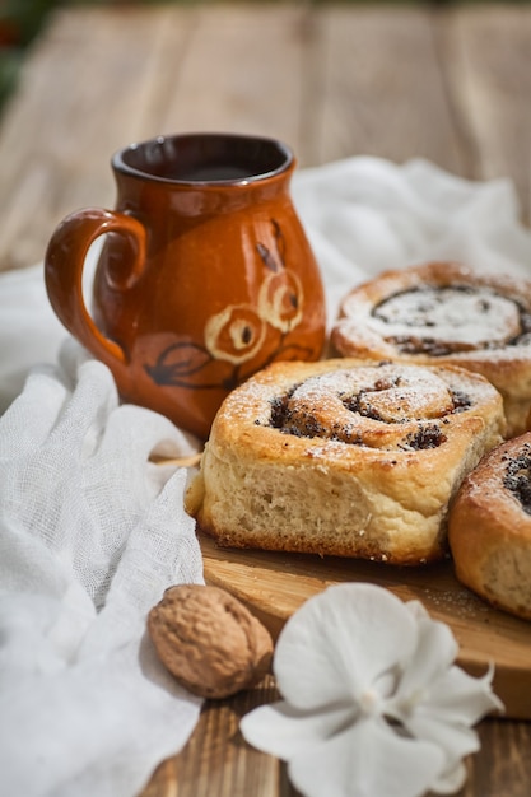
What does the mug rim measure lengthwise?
6.8 cm

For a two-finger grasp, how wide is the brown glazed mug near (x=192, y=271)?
10.2 cm

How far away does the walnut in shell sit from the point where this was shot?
46.9 cm

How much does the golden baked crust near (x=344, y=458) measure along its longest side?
10.5 cm

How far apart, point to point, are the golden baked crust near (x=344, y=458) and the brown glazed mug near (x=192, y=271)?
10.5 cm

